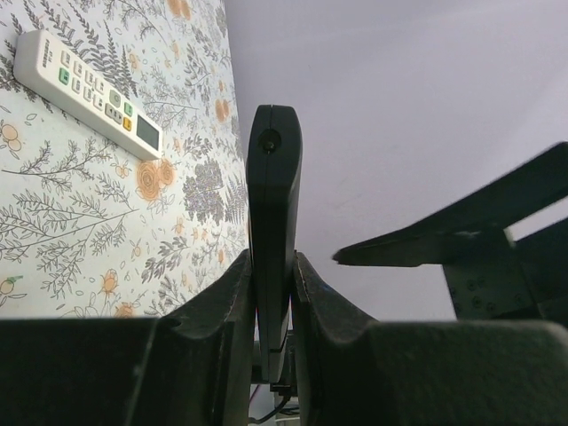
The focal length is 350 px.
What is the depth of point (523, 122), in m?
0.668
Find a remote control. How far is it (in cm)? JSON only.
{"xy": [48, 68], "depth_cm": 22.1}
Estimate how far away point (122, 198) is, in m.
0.314
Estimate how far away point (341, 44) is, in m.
0.705
